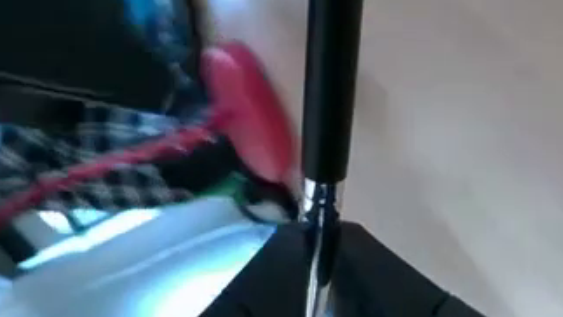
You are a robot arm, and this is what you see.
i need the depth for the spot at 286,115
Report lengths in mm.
Around 509 millimetres.

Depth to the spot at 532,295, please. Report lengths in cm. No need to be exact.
The depth is 28 centimetres.

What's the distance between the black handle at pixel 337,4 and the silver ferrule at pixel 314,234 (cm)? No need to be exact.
It comes to 4 centimetres.

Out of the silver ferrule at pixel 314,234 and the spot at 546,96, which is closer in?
Going with the silver ferrule at pixel 314,234.

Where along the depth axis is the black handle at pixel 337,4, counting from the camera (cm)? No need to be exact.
That's 8 centimetres.

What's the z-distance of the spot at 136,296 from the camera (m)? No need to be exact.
It's about 4.51 metres away.

